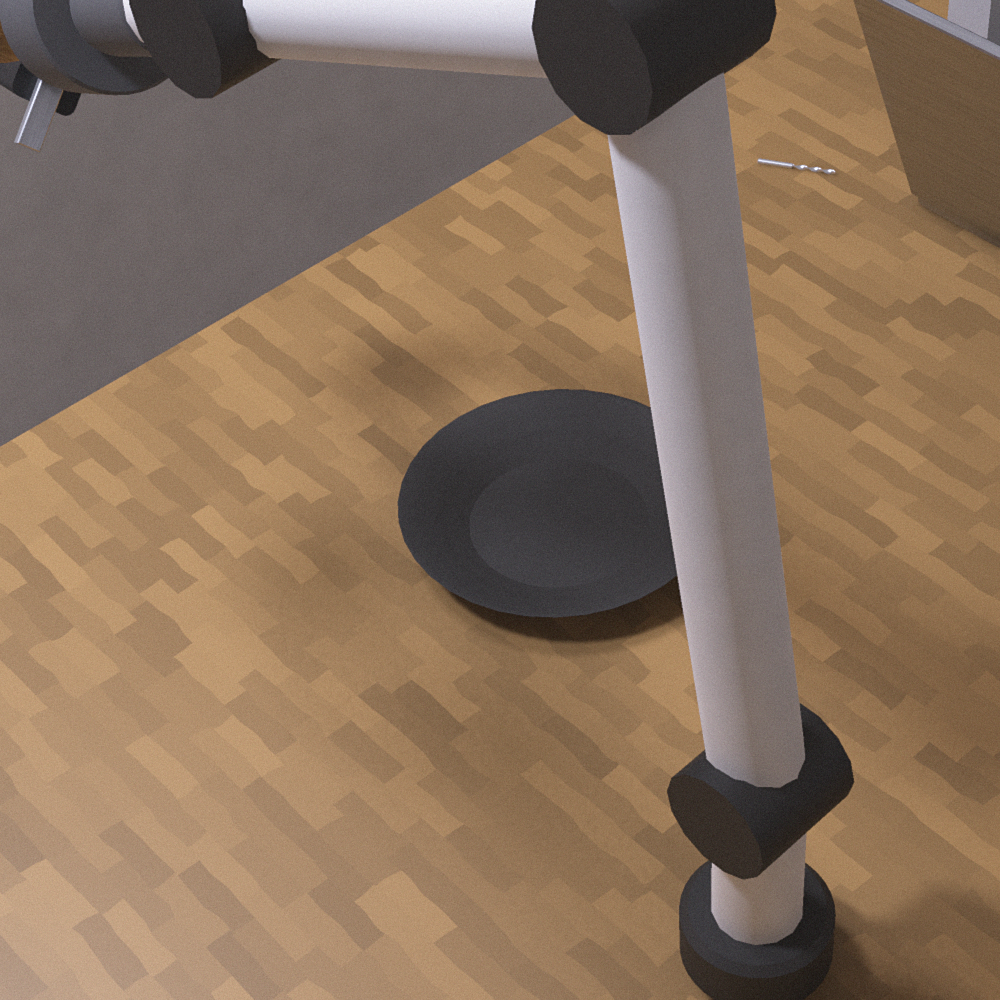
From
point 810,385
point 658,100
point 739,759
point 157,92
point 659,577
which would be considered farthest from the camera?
point 157,92

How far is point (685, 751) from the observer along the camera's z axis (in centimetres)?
110.6

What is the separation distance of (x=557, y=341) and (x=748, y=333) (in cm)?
55.3

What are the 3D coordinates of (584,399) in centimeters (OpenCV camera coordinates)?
(4.8, -5.7, 126.1)

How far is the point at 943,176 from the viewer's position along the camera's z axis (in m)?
1.340

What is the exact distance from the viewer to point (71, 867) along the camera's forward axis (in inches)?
42.56

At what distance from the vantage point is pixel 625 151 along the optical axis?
73.0 centimetres

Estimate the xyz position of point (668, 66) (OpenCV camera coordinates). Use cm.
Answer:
(5.2, -13.4, 68.9)

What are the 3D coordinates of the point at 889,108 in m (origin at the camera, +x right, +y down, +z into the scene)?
(0.230, -0.232, 1.320)

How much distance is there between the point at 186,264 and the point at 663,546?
661 millimetres

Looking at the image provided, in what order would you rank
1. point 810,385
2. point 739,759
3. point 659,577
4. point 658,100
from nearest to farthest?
point 658,100
point 739,759
point 659,577
point 810,385

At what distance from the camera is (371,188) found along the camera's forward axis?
1.820 metres

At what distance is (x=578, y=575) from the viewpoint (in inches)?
46.81

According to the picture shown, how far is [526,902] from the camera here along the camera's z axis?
3.443ft

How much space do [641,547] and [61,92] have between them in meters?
0.403

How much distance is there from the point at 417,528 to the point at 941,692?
289 mm

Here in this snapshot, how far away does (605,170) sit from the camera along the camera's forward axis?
1.444 metres

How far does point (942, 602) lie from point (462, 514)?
0.861ft

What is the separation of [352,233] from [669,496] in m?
1.044

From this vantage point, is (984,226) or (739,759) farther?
(984,226)

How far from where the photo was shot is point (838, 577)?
118.1 centimetres

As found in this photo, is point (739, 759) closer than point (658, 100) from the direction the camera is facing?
No
